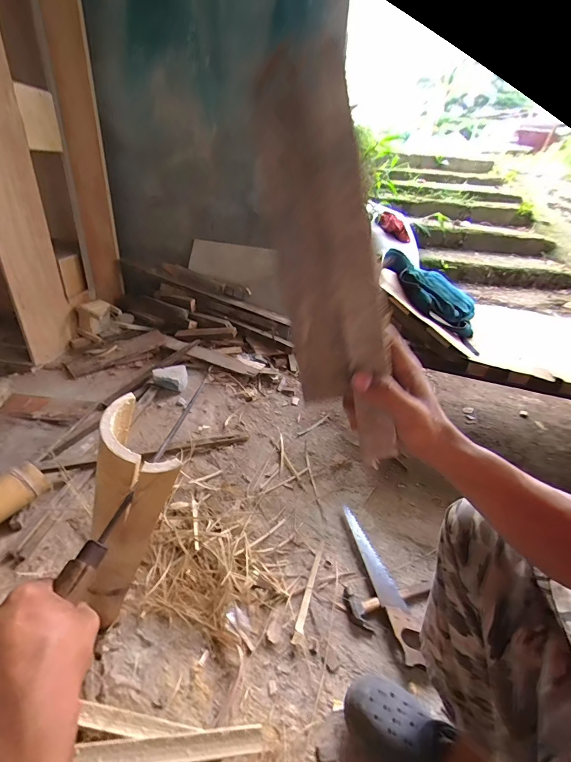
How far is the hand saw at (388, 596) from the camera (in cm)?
89.6
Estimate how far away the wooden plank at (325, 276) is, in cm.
27.1
